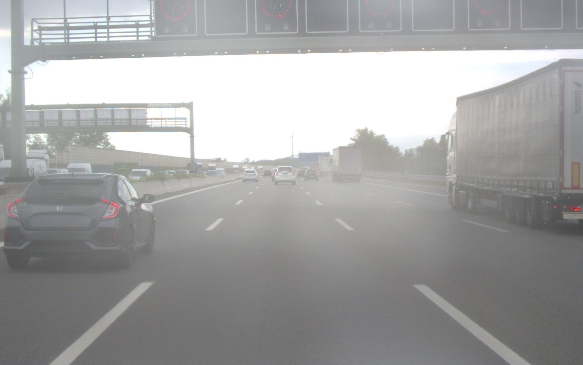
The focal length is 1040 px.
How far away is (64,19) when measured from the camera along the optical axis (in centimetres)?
3647

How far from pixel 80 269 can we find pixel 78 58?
2549 cm

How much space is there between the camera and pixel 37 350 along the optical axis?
878 cm

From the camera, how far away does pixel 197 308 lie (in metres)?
11.5

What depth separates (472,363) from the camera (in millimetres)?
8308

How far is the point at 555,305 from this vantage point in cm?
1180

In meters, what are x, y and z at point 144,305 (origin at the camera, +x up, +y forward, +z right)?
(-1.40, 11.57, -1.62)

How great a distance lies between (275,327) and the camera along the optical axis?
390 inches

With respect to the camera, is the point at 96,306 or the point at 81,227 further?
the point at 81,227

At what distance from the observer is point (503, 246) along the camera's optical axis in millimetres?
20886

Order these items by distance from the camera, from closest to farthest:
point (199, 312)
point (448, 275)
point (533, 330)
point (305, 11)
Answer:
point (533, 330) < point (199, 312) < point (448, 275) < point (305, 11)

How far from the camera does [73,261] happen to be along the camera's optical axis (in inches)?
514

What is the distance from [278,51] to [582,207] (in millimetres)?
15766

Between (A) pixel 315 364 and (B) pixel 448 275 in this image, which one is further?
(B) pixel 448 275

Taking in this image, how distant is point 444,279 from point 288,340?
5.64m

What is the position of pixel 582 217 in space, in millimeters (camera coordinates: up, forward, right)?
(-870, 23354, 6573)

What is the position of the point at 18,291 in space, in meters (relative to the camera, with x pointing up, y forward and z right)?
(-1.37, 12.68, -3.31)

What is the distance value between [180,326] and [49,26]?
96.0 ft

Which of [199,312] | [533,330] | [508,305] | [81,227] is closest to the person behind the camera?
[533,330]

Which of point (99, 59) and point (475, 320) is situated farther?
point (99, 59)

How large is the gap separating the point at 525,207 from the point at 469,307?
1738 cm

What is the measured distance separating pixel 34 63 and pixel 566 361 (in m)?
30.2

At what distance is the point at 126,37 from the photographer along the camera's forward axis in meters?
36.6
